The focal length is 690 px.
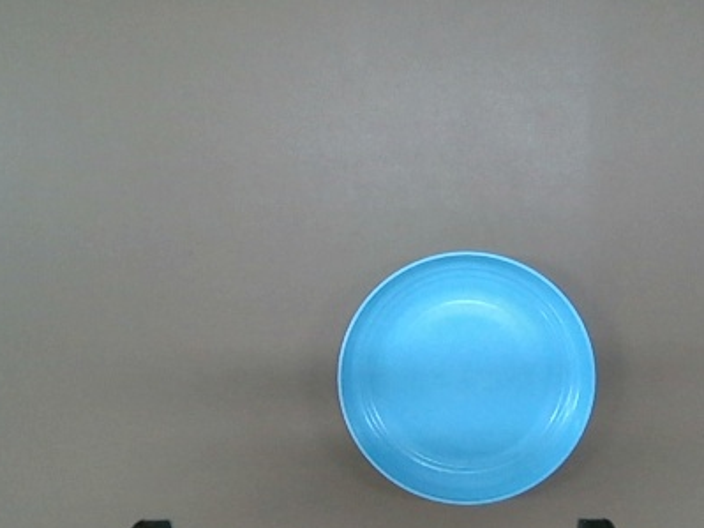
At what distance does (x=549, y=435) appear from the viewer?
51.7 centimetres

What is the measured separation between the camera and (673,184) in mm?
510

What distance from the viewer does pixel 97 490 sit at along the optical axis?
58.8cm

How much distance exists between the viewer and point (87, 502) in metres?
0.59

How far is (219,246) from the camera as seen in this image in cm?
56.0

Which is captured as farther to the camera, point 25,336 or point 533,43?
point 25,336

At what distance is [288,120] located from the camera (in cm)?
54.6

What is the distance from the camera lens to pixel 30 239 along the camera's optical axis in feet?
1.91

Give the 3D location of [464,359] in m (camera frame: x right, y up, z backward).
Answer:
(0.090, -0.075, -0.531)

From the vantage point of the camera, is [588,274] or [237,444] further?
[237,444]

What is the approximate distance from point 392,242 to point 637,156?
0.664 ft

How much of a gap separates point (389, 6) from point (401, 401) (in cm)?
30.8

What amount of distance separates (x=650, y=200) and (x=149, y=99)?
1.319 feet

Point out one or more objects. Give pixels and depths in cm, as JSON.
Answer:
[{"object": "blue plate", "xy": [468, 378], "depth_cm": 53.1}]

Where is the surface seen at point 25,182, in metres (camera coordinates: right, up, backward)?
(-0.261, 0.065, -0.578)

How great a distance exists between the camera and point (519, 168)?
0.53 meters

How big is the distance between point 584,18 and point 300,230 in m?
0.27
